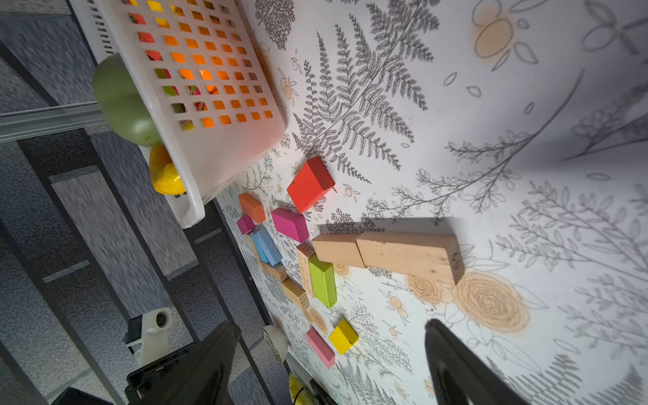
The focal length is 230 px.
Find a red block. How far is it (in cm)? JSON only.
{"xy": [311, 184], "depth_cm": 20.4}
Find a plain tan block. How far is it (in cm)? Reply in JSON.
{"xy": [426, 256], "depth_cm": 14.1}
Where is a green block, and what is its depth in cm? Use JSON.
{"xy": [322, 276], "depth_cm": 26.2}
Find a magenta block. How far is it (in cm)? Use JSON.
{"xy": [289, 221], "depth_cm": 27.3}
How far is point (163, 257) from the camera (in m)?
0.585
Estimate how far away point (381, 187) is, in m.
0.166
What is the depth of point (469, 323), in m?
0.154
